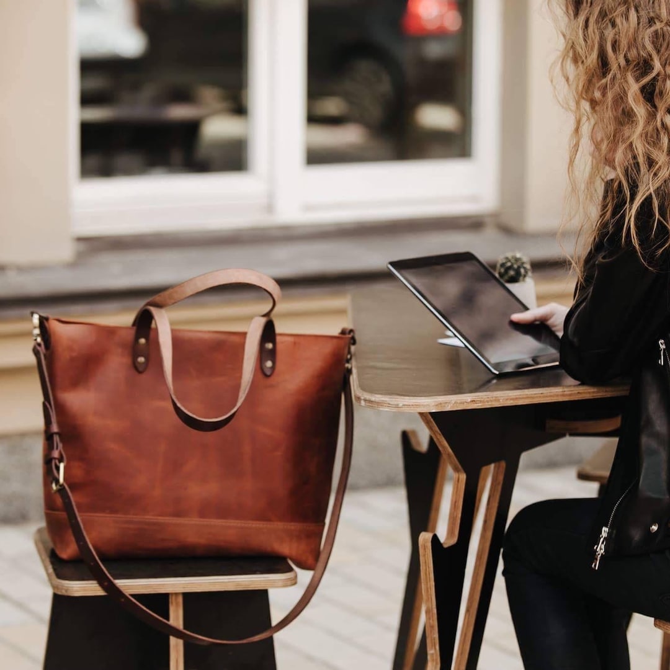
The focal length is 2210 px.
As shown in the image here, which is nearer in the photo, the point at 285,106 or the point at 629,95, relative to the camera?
the point at 629,95

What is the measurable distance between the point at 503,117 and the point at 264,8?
1.15 meters

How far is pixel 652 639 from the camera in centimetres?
592

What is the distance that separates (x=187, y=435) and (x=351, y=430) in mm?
356

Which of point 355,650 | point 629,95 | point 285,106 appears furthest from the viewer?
point 285,106

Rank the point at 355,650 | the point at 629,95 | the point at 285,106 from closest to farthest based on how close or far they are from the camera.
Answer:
the point at 629,95 → the point at 355,650 → the point at 285,106

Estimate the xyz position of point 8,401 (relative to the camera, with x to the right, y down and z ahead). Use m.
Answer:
(-1.07, 0.22, 7.23)

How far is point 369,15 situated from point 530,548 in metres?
5.54

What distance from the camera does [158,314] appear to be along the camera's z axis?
3.84 m

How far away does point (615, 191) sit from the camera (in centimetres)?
353

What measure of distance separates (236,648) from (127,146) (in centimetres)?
433

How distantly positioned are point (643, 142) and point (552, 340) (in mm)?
754

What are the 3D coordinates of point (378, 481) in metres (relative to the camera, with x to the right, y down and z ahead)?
(0.16, 0.55, 8.21)

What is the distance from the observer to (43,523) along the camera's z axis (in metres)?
7.31

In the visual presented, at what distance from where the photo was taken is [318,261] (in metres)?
7.82

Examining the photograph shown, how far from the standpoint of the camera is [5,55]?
7.01 m

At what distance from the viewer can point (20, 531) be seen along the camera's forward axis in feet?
24.0

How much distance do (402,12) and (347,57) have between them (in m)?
0.30

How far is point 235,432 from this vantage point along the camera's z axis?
3.92 metres

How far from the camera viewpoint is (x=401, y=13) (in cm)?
905

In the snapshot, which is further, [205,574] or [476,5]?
[476,5]

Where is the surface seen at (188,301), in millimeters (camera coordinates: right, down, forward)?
(-488, -113, 7377)

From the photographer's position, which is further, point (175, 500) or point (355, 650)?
point (355, 650)
